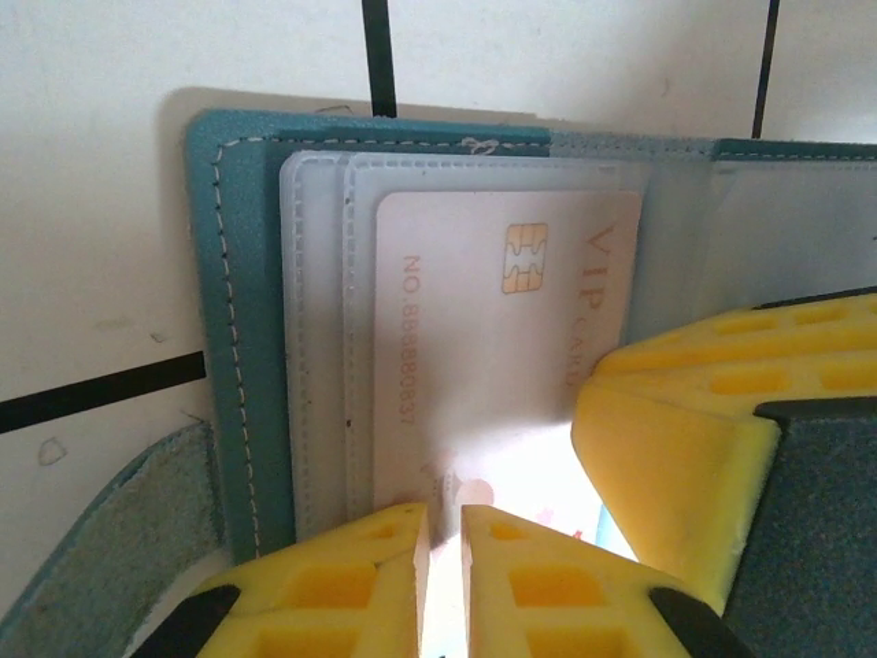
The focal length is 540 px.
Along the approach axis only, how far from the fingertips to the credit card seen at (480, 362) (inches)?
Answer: 0.3 in.
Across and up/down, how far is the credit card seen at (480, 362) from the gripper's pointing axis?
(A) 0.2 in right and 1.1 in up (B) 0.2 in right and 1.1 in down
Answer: (A) 0.2 in right and 1.1 in up
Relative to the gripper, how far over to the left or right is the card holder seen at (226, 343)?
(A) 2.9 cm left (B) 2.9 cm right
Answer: (A) 2.9 cm left
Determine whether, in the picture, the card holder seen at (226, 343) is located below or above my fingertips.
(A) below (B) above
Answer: (B) above
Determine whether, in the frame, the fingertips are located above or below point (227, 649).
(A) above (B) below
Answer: (A) above
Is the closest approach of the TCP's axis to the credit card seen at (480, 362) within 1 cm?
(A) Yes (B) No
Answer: (B) No
